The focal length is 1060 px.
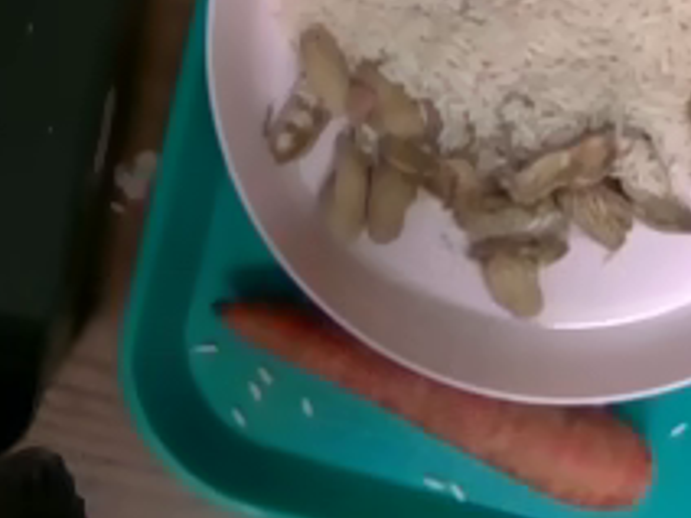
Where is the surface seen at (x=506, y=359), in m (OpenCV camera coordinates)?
(0.045, 0.028, 0.296)

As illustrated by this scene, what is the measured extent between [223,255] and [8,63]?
7.8 cm

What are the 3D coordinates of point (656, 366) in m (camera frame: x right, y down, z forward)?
(0.087, 0.030, 0.290)

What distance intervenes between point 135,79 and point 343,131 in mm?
61

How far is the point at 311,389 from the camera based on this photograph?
1.059ft

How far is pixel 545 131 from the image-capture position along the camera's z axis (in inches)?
10.79

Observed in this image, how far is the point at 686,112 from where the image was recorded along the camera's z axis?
10.64 inches

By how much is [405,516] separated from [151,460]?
0.257 feet

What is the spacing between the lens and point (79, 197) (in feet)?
1.001

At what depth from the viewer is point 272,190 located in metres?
0.290

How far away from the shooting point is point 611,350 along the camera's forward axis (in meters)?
0.295

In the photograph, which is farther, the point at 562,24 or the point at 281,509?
the point at 281,509

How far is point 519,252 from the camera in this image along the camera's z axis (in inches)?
11.48

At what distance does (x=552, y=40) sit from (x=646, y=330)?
88mm

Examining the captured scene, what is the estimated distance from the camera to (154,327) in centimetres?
31.4

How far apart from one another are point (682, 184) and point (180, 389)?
0.156 meters

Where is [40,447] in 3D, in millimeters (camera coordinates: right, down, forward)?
(-88, 55, 344)

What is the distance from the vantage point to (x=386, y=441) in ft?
1.064

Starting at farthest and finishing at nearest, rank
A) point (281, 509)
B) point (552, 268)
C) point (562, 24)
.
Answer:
point (281, 509), point (552, 268), point (562, 24)

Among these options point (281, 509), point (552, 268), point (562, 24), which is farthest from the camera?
point (281, 509)

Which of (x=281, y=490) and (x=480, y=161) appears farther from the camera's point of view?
(x=281, y=490)

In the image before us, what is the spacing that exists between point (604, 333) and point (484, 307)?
3.5 centimetres
